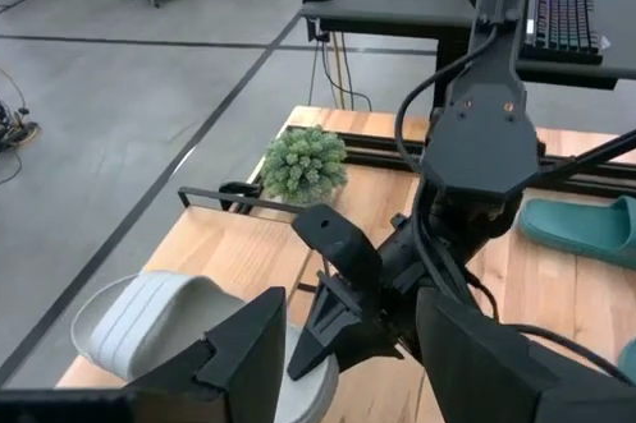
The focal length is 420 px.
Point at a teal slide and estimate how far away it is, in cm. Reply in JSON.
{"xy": [631, 234], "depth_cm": 56.9}
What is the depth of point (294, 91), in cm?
275.3
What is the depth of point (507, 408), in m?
0.066
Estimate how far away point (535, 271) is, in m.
0.615
